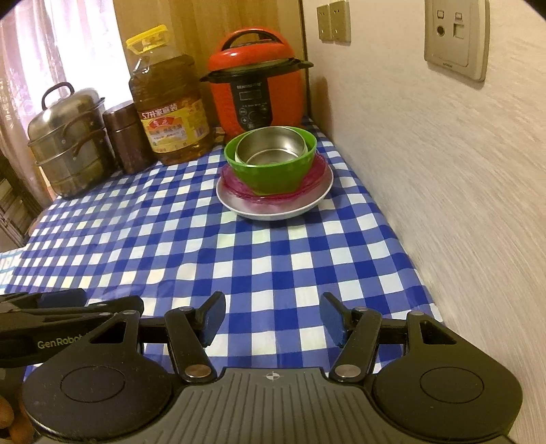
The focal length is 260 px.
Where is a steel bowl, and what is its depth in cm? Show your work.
Pixel: (266, 145)
Edge pixels: (235, 148), (305, 141)
Size in the image = sqrt((305 - 235)^2 + (148 - 141)^2) = 70 px
Actual size: about 11.6 cm
Depth = focal length * actual size / size in the image = 260 * 11.6 / 70 = 43.1 cm
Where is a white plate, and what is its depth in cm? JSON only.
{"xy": [251, 210], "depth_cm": 38.6}
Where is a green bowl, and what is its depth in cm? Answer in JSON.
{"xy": [273, 178], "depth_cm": 36.7}
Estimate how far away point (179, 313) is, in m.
0.090
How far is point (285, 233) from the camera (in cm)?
38.8
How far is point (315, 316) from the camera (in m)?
0.287
